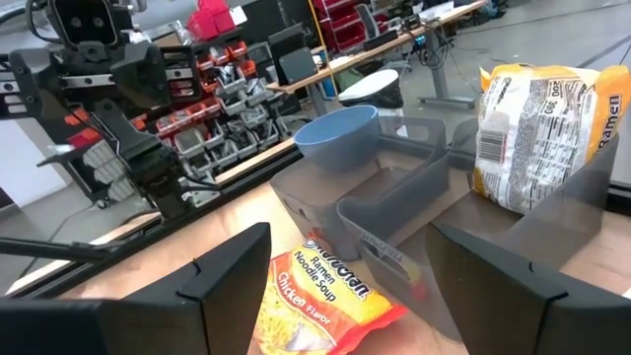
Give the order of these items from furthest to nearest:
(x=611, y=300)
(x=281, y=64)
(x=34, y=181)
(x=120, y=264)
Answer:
(x=34, y=181) > (x=281, y=64) > (x=120, y=264) > (x=611, y=300)

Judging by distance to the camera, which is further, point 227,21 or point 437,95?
point 437,95

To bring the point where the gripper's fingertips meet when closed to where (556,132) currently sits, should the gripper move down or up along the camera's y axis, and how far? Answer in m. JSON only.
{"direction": "up", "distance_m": 0.055}

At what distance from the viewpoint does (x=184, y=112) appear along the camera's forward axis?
81.74 inches

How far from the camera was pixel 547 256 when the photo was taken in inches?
8.83

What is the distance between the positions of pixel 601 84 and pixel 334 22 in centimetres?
494.2

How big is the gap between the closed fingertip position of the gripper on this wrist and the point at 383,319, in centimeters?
16.1

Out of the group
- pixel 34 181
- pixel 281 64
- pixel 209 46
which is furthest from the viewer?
pixel 34 181

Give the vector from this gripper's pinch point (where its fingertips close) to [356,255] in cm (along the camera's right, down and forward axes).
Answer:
(3.0, 6.2, 22.3)

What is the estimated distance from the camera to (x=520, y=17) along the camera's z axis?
4.558 m

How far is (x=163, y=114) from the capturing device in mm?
2054

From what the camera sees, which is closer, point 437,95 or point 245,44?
point 245,44

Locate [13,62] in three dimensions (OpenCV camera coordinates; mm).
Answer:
(-262, -100, 271)

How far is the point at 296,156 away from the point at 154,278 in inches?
12.80

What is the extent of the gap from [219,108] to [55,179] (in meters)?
3.955

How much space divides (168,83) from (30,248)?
1.269 ft

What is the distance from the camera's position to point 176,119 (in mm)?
2062

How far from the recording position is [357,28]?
4738mm

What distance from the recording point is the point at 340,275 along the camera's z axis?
0.281 metres

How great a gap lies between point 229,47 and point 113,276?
1.826m

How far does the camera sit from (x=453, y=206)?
0.353 meters

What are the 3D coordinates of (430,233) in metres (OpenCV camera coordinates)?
(0.037, 0.018, 0.104)

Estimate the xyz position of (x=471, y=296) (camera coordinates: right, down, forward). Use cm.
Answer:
(3.9, 3.0, 8.0)

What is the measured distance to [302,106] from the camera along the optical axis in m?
4.445

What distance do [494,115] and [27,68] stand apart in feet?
1.350

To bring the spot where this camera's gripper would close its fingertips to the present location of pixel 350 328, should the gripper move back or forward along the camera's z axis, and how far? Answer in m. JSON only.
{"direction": "forward", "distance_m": 0.129}

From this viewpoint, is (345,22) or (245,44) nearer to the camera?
(245,44)
